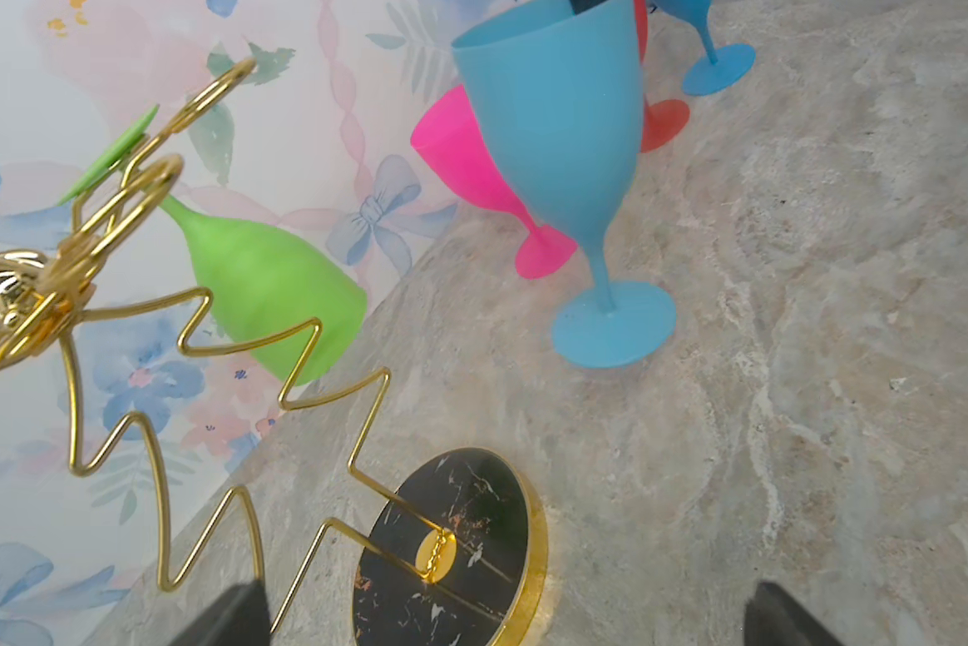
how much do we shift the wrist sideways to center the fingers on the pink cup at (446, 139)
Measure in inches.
Left: 1.6 in
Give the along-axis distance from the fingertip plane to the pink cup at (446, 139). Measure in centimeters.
Roughly 39.5 cm
